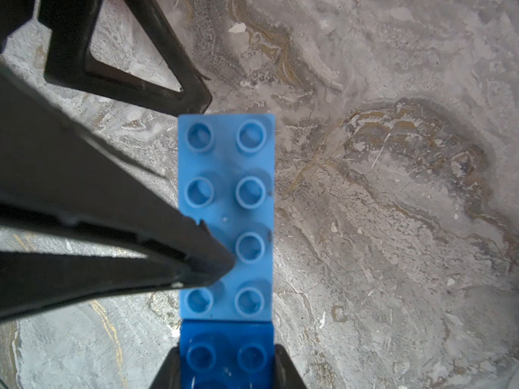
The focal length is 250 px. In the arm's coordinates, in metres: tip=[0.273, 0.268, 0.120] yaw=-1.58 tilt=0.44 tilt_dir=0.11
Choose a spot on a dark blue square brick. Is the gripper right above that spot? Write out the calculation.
Dark blue square brick: at (224, 380)
Going straight down, the gripper lands at: (230, 362)
Error right in the image ~ -0.001 m
Error up in the image ~ 0.000 m
Image right, in the arm's axes = (cos(yaw), sin(yaw)) = (cos(-1.58), sin(-1.58)) = (-0.009, -1.000)
Image up, in the arm's axes = (-sin(yaw), cos(yaw)) = (1.000, -0.009)
Move = error right * image right + error up * image up = -0.001 * (-0.009, -1.000) + 0.000 * (1.000, -0.009) = (0.000, 0.001) m
New position = tip + move = (0.273, 0.268) + (0.000, 0.001) = (0.273, 0.269) m
Length of the move = sqrt(0.000**2 + 0.001**2) = 0.001 m
Lined up (within 0.02 m)? 0.001 < 0.02, so yes
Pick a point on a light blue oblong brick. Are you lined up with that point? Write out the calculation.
Light blue oblong brick: at (251, 138)
Going straight down, the gripper lands at: (230, 362)
Error right in the image ~ 0.007 m
Error up in the image ~ 0.075 m
Image right, in the arm's axes = (cos(yaw), sin(yaw)) = (cos(-1.58), sin(-1.58)) = (-0.009, -1.000)
Image up, in the arm's axes = (-sin(yaw), cos(yaw)) = (1.000, -0.009)
Move = error right * image right + error up * image up = 0.007 * (-0.009, -1.000) + 0.075 * (1.000, -0.009) = (0.075, -0.008) m
New position = tip + move = (0.273, 0.268) + (0.075, -0.008) = (0.348, 0.260) m
Length of the move = sqrt(0.075**2 + (-0.008)**2) = 0.075 m
Lined up (within 0.02 m)? 0.075 >= 0.02, so no
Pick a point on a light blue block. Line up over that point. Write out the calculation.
Light blue block: at (253, 168)
Going straight down, the gripper lands at: (230, 362)
Error right in the image ~ 0.007 m
Error up in the image ~ 0.066 m
Image right, in the arm's axes = (cos(yaw), sin(yaw)) = (cos(-1.58), sin(-1.58)) = (-0.009, -1.000)
Image up, in the arm's axes = (-sin(yaw), cos(yaw)) = (1.000, -0.009)
Move = error right * image right + error up * image up = 0.007 * (-0.009, -1.000) + 0.066 * (1.000, -0.009) = (0.066, -0.008) m
New position = tip + move = (0.273, 0.268) + (0.066, -0.008) = (0.339, 0.260) m
Length of the move = sqrt(0.066**2 + (-0.008)**2) = 0.066 m
Lined up before the move (within 0.02 m)? 0.066 >= 0.02, so no
